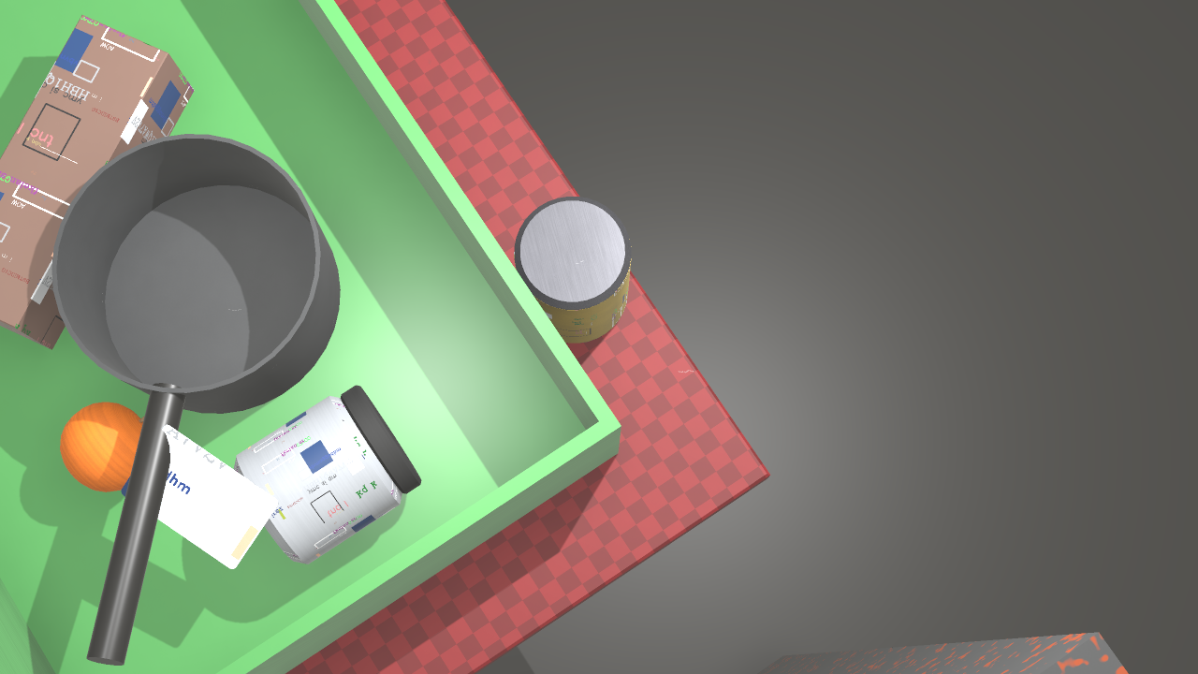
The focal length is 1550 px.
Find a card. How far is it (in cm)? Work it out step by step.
Position in the image: (211, 502)
Edge pixels: (175, 531), (222, 462)
Apparent size = sqrt((222 - 175)**2 + (531 - 462)**2) = 83 px
Actual size ~ 5.4 cm
Distance from the camera = focal length * actual size / apparent size = 1550 * 5.4 / 83 = 100.8 cm
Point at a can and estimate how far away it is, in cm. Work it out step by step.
Position in the image: (576, 265)
Edge pixels: (533, 296), (626, 233)
Apparent size = sqrt((626 - 533)**2 + (296 - 233)**2) = 112 px
Actual size ~ 7.1 cm
Distance from the camera = focal length * actual size / apparent size = 1550 * 7.1 / 112 = 98.3 cm
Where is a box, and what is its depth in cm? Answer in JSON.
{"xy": [66, 148], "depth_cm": 102.1}
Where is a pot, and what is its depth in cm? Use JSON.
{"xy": [188, 310], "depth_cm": 106.6}
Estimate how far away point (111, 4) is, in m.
1.118
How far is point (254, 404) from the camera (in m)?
1.049
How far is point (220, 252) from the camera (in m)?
1.075
